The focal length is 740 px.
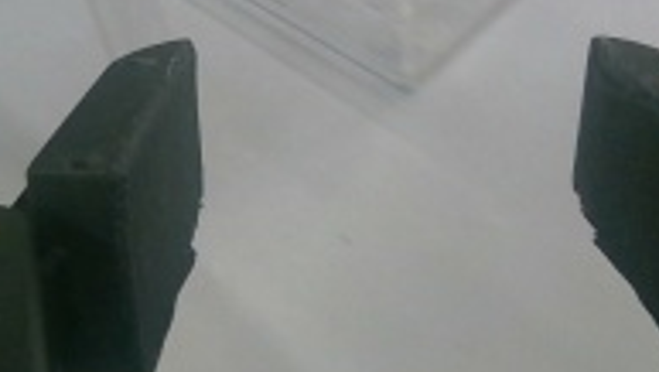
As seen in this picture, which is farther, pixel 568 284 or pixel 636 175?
pixel 568 284

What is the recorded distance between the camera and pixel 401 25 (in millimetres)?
237

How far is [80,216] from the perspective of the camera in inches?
2.88

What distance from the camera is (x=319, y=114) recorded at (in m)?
0.252

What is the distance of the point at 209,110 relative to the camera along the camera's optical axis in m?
0.257

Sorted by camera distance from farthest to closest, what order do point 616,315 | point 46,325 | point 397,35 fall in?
point 397,35 > point 616,315 > point 46,325

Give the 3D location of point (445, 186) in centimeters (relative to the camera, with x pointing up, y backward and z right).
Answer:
(0.1, -23.1, 3.6)

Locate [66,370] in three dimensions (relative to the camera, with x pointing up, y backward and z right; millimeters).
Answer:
(-19, -80, -27)

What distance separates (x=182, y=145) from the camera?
9.2cm

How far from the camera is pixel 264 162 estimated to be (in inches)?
9.53

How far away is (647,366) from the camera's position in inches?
7.64

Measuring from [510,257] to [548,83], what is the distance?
2.77 inches

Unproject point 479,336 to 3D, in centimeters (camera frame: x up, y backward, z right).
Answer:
(-3.9, -20.3, 4.0)

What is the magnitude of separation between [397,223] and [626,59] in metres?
0.136

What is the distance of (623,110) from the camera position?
9.0cm

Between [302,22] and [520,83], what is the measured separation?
3.37 inches

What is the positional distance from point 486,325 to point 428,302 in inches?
0.66

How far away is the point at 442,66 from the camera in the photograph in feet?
0.853

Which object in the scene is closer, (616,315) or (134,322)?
(134,322)

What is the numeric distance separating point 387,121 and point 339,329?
0.245 feet

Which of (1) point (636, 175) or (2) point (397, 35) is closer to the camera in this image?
(1) point (636, 175)

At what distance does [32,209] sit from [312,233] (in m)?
0.154

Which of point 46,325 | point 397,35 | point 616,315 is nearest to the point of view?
point 46,325
